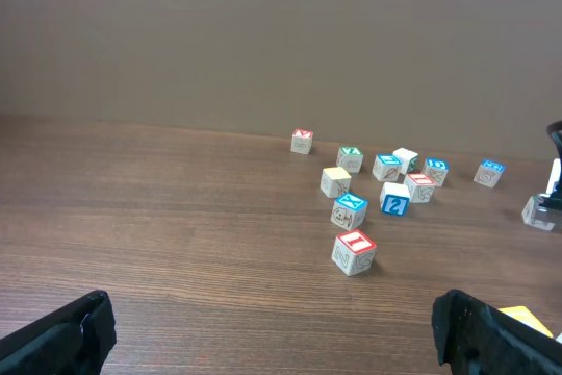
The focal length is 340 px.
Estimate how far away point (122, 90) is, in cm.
58.1
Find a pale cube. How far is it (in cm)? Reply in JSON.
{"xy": [354, 251], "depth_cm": 32.4}
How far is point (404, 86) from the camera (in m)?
0.57
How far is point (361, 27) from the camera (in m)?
0.53
